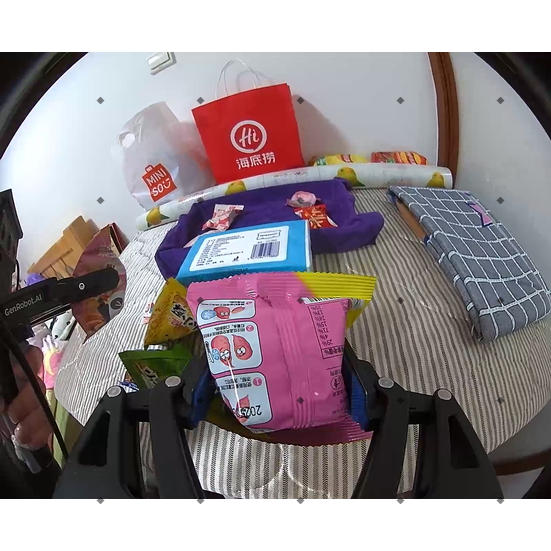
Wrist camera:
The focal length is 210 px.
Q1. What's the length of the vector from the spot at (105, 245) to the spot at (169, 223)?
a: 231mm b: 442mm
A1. b

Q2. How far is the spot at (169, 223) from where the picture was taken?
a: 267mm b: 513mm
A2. b

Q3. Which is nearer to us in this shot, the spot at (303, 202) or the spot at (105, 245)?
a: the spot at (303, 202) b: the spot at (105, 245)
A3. b

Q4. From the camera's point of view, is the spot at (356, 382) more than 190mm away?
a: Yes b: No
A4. b

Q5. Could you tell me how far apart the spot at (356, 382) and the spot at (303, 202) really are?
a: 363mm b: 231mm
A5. a

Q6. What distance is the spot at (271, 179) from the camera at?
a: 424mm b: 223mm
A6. a

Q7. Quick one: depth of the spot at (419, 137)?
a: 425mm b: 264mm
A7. a

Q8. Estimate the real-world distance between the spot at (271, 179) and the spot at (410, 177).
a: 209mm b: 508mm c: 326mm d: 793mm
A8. c

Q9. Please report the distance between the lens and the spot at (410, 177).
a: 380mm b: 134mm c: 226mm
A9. a

